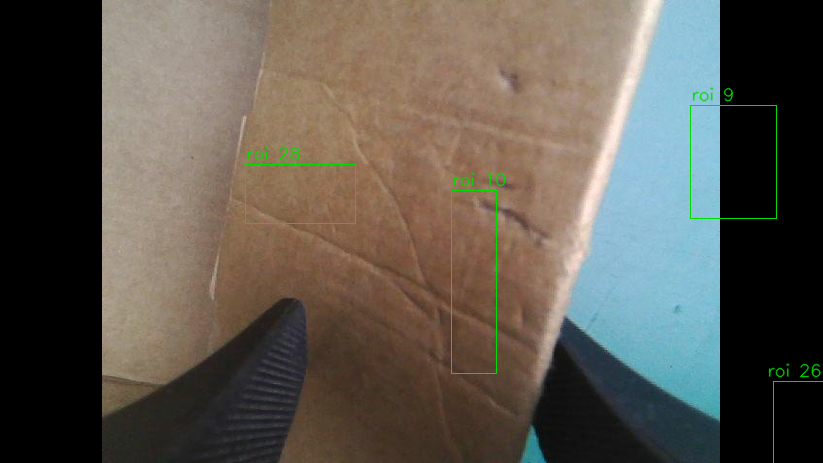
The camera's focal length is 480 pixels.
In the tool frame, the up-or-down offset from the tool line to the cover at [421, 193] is 4.0 centimetres up.
